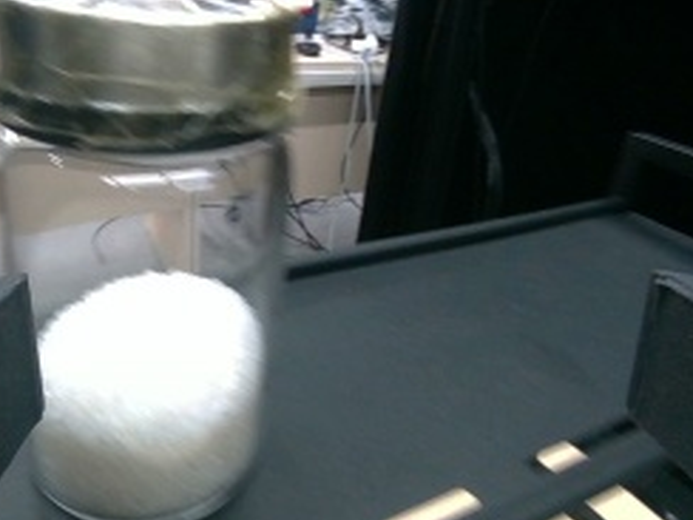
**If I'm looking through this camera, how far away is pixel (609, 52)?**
1.192 m

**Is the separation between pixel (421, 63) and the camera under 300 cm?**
yes

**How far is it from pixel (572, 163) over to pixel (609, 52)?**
0.218 m

